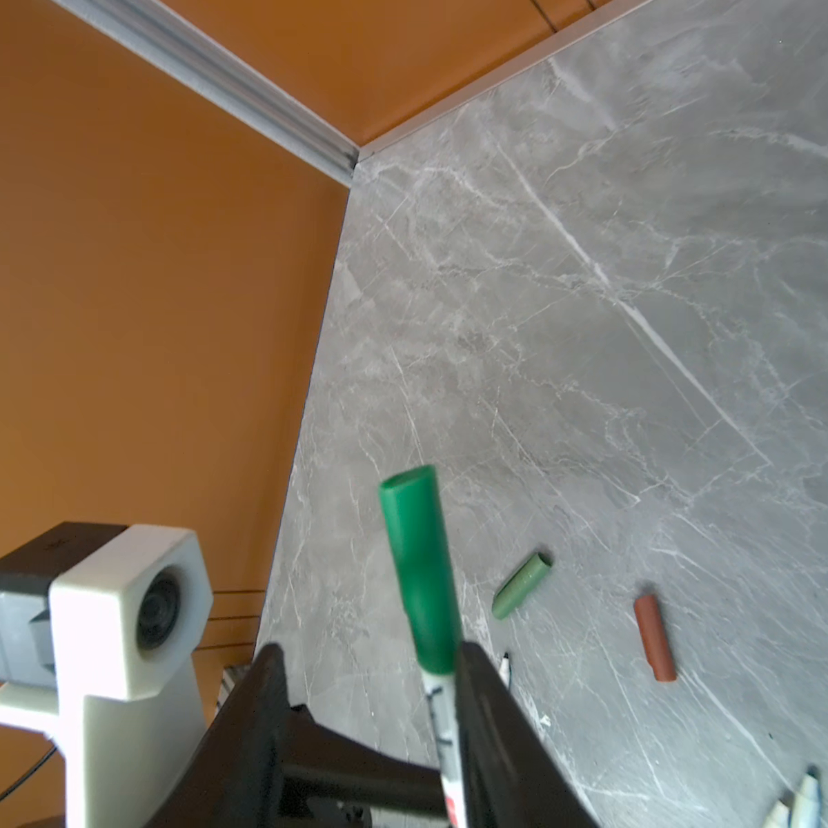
Q1. For alignment with the brown cap located at [644, 608], is a left correction of the hand required?
A1. No.

Q2. sideways move needed to align with the green pen cap located at [410, 493]?
A2. Right by 9 millimetres.

Q3. Tell me the distance from the viewpoint to the brown cap located at [644, 608].
A3. 271 millimetres.

